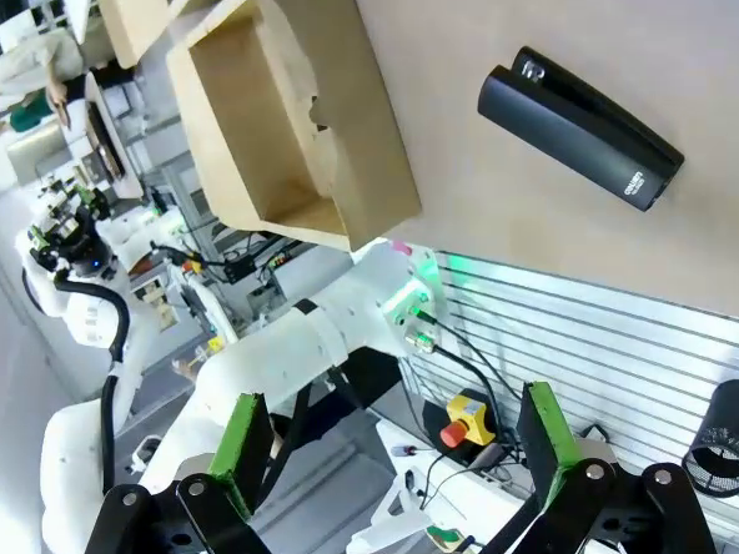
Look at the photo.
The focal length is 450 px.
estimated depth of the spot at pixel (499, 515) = 0.699 metres.
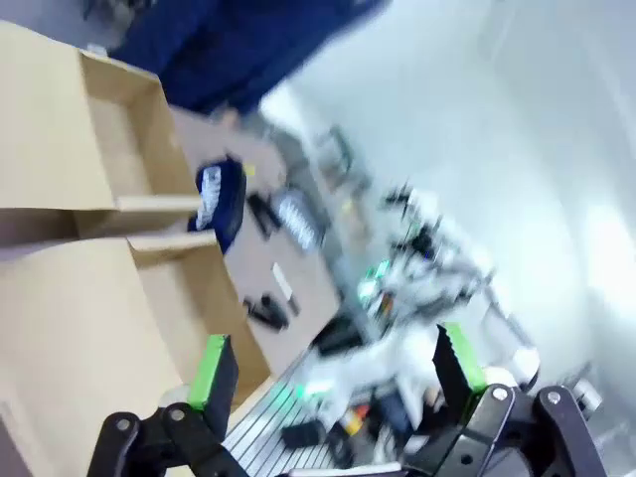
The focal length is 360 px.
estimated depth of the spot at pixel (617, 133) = 1.614 metres.
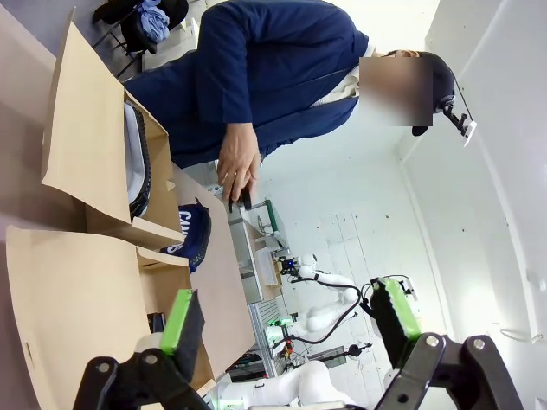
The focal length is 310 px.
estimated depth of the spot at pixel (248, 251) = 2.230 metres.
